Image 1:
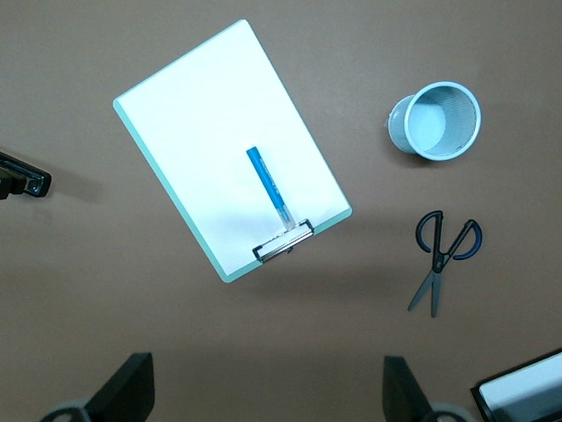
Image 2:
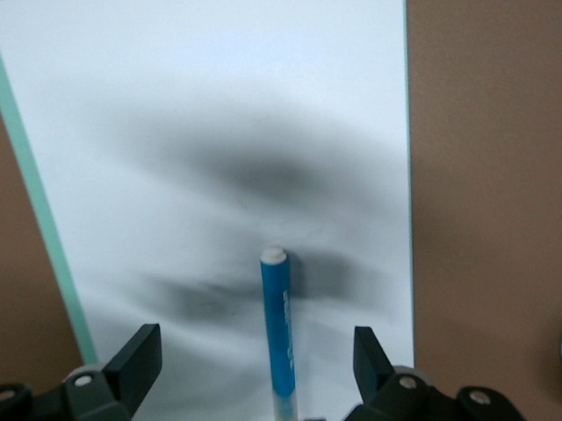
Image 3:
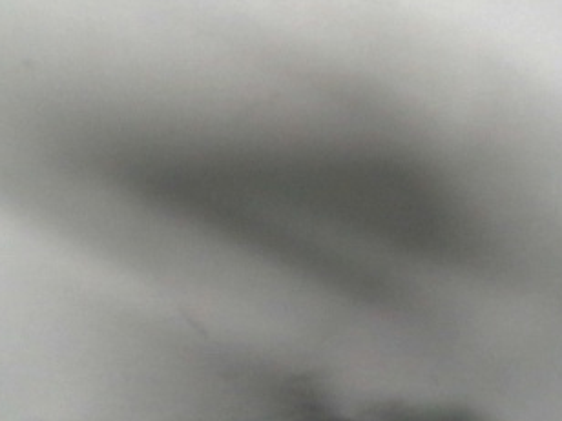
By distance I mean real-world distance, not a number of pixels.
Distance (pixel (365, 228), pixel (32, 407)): 8.7 centimetres
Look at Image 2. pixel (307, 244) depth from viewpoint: 20.5 centimetres
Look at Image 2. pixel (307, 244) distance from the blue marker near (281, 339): 6.1 centimetres
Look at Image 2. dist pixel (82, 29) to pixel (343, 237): 18.1 centimetres
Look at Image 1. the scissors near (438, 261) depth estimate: 57.0 centimetres
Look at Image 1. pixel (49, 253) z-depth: 60.5 centimetres
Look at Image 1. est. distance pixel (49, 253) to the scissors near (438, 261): 58.7 centimetres
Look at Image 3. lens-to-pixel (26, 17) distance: 14.4 centimetres
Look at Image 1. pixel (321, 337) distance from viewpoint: 60.1 centimetres
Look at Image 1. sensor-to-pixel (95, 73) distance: 56.2 centimetres
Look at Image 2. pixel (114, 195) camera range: 19.9 centimetres
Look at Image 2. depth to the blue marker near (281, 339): 20.8 centimetres
